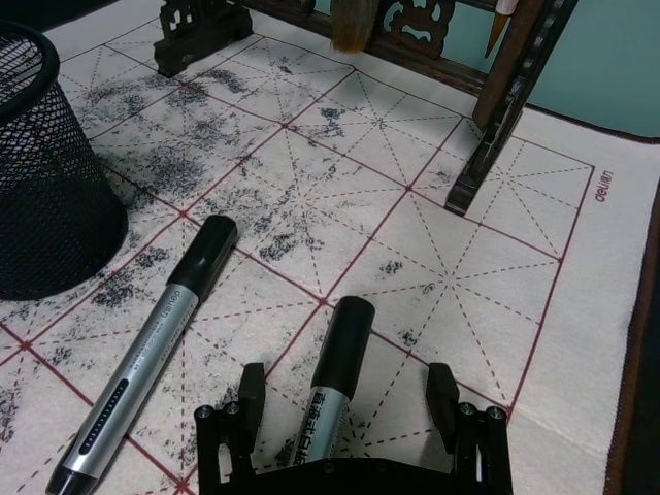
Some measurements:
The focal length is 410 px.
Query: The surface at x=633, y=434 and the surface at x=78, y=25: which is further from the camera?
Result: Looking at the surface at x=633, y=434 and the surface at x=78, y=25, the one further back is the surface at x=78, y=25.
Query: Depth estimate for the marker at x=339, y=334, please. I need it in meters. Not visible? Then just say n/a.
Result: The marker at x=339, y=334 has a depth from the camera of 0.18 m.
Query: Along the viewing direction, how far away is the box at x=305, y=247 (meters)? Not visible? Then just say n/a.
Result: n/a
